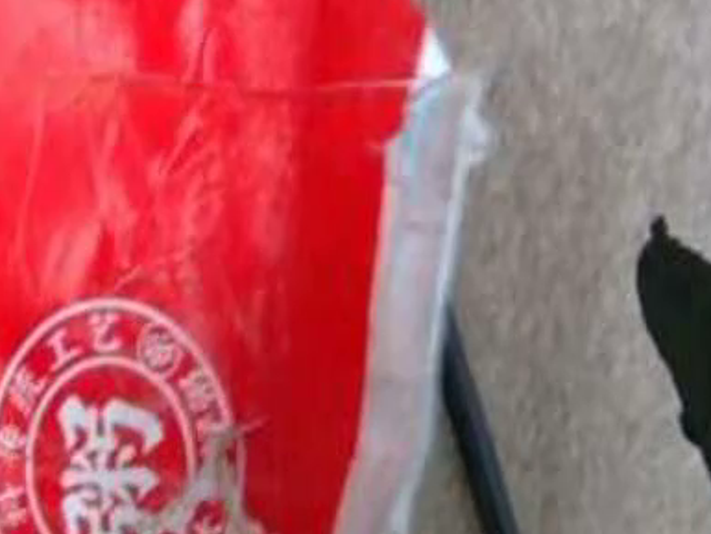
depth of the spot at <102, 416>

roughly 14.2 cm

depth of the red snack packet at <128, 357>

roughly 14.2 cm

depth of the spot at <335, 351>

roughly 14.9 cm

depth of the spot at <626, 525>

roughly 18.3 cm

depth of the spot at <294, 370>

roughly 14.9 cm

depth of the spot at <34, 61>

roughly 14.0 cm

